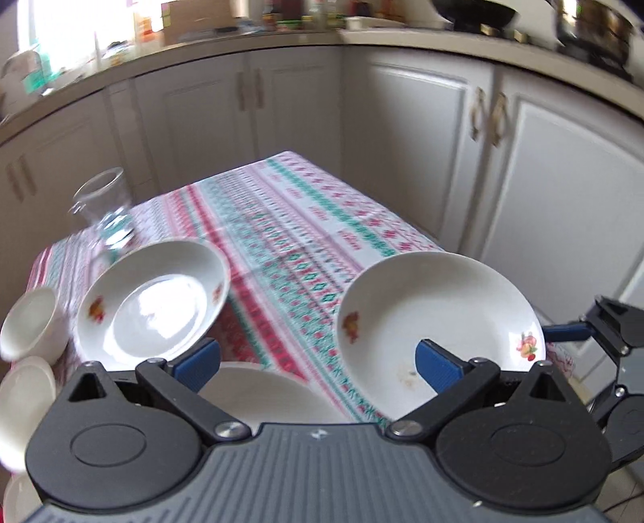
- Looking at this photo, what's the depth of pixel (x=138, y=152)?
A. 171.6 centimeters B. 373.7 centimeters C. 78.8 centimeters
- C
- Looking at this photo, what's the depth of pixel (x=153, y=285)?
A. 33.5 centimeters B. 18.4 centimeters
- A
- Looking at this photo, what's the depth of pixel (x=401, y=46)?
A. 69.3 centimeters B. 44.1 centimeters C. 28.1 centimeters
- A
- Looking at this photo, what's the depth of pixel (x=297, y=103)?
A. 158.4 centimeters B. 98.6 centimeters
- B
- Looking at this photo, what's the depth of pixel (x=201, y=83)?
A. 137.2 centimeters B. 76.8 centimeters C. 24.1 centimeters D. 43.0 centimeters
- B
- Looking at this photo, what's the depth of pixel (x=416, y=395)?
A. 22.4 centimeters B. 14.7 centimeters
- A
